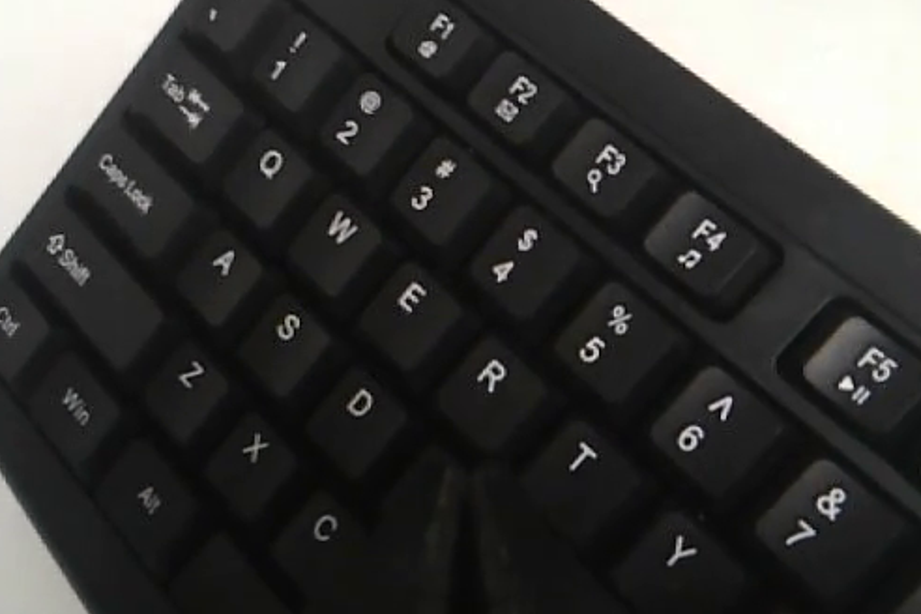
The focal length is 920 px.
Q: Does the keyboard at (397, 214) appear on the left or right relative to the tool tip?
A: left
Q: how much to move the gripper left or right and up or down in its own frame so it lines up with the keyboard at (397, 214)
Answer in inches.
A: left 0.4; up 1.4
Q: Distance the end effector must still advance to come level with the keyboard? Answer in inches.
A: 2.1
